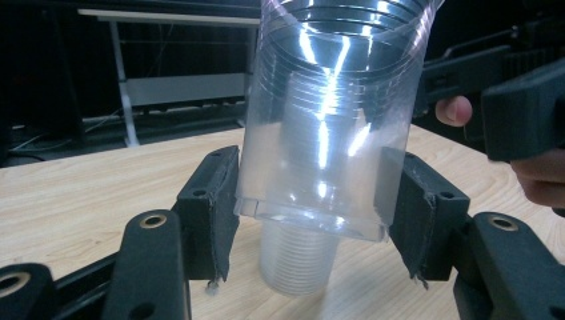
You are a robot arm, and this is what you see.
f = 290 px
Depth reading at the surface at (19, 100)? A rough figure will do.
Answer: 1.48 m.
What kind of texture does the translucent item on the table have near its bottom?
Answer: It has fine horizontal ridges running around it.
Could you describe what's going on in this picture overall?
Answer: A black two-fingered gripper has clear plastic cups between its jaws, above a light wooden tabletop. Another translucent, ribbed plastic piece is visible beneath them. Part of a hand and some black equipment appear on the right, and the background is mostly dark with a pale frame.
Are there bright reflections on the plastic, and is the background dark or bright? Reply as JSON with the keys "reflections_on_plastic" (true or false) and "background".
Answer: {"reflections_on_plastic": true, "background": "dark"}
